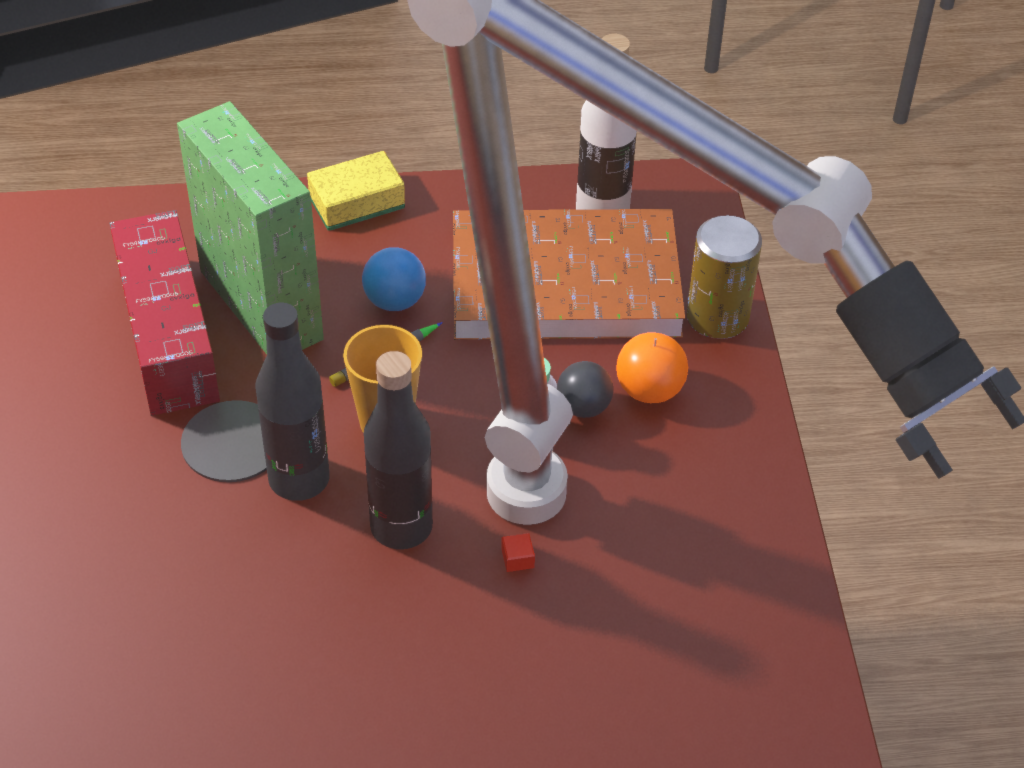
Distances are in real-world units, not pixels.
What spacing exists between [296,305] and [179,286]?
0.120 m

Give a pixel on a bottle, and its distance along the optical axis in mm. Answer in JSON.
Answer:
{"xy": [398, 459], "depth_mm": 1640}

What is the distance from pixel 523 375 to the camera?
5.349ft

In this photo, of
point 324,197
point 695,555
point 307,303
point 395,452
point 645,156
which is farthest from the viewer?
point 645,156

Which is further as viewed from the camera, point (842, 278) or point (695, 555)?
point (695, 555)

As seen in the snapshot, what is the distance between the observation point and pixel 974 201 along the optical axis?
11.106 ft

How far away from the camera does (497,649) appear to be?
1.673 meters

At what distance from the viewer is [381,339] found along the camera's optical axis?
1.799m

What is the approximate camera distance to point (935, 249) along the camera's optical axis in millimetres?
3302

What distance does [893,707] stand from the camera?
2.684 meters

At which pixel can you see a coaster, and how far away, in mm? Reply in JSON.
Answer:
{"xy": [225, 442], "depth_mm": 1819}

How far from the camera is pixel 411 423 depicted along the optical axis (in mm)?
1628

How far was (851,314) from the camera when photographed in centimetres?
143.1

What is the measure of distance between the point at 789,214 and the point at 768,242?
1.891 m

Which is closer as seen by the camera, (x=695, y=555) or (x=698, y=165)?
(x=698, y=165)

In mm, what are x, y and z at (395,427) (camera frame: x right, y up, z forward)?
(-103, -38, 1623)

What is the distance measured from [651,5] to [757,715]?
236.8cm

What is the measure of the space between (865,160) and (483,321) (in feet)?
5.694

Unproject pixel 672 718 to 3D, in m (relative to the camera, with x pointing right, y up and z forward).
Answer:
(0.142, -0.296, 1.629)
